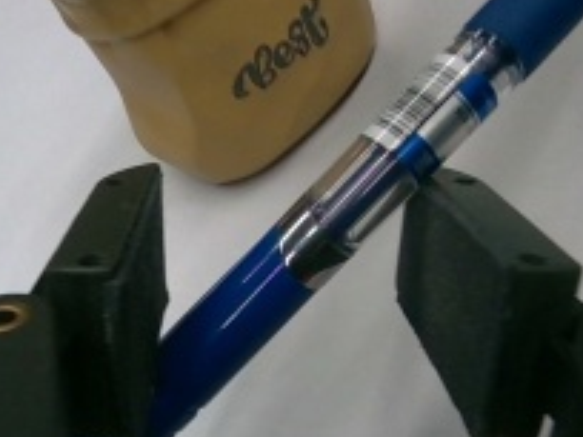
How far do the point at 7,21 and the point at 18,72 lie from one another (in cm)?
7.0

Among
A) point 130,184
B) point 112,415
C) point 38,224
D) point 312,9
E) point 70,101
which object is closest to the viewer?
point 112,415

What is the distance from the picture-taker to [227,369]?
8.5cm

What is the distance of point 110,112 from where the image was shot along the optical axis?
0.850 feet

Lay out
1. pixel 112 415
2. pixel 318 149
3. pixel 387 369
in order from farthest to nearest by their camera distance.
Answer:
pixel 318 149 → pixel 387 369 → pixel 112 415

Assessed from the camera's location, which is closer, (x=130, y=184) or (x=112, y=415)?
(x=112, y=415)

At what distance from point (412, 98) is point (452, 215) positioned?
1.9cm

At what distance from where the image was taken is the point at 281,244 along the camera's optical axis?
0.286 feet

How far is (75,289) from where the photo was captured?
7.0 cm

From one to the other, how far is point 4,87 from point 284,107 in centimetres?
20.8

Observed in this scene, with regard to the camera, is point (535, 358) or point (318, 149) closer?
point (535, 358)

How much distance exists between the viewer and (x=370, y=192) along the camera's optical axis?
0.09 m

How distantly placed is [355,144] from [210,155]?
0.10 metres

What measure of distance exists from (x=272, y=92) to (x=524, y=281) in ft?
0.38

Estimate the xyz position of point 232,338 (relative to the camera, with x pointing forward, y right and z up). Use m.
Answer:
(0.084, -0.008, -0.016)

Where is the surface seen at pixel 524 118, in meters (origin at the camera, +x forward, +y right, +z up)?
(0.166, 0.060, 0.026)

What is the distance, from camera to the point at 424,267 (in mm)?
96

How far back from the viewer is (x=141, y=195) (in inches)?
3.61

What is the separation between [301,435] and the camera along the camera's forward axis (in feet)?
0.47

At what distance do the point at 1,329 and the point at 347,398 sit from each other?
0.10m

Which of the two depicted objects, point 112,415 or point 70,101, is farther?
point 70,101

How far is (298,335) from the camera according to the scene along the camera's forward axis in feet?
0.52

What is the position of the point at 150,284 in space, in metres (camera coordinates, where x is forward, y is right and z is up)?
(0.086, -0.020, -0.009)
